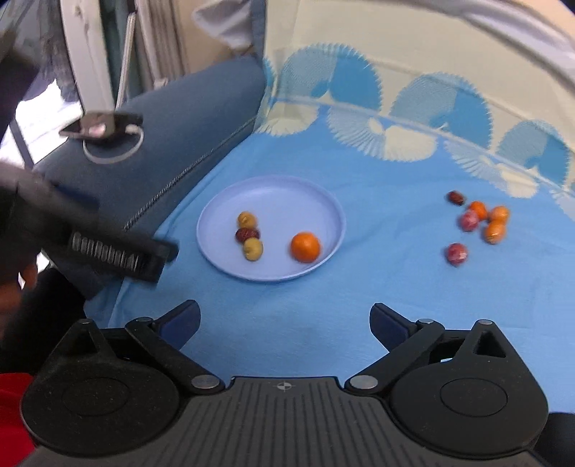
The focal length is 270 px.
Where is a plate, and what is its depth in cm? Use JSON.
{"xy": [216, 264], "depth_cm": 31.5}
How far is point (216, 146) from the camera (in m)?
0.487
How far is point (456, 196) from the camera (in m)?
0.403
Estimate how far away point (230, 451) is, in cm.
3.6
